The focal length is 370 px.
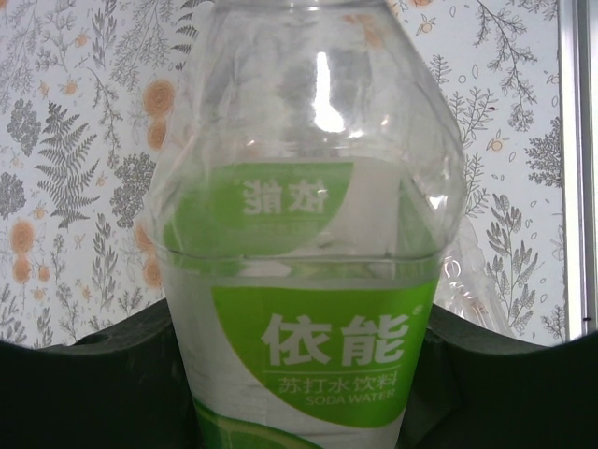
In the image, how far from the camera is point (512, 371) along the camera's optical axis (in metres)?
0.051

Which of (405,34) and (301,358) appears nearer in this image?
(301,358)

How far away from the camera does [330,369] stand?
2.79 inches

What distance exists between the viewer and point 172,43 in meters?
0.392

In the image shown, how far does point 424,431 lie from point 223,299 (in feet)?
0.176

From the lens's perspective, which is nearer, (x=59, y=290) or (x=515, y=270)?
(x=515, y=270)

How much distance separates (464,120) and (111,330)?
0.999ft

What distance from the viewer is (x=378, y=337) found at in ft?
0.225

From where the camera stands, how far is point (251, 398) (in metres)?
0.075

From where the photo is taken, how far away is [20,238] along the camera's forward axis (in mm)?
453

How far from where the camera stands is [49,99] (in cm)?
44.6

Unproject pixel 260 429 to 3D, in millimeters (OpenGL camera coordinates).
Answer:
(-8, -44, -78)

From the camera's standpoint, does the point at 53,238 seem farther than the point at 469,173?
Yes

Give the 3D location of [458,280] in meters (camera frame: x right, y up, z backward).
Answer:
(0.133, -0.045, -0.297)

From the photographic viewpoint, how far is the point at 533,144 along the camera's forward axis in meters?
0.284

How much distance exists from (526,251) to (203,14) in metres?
0.381

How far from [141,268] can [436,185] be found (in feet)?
1.016

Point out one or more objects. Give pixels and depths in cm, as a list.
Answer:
- plain bottle (472, 281): 29.4 cm
- green bottle (308, 281): 6.5 cm
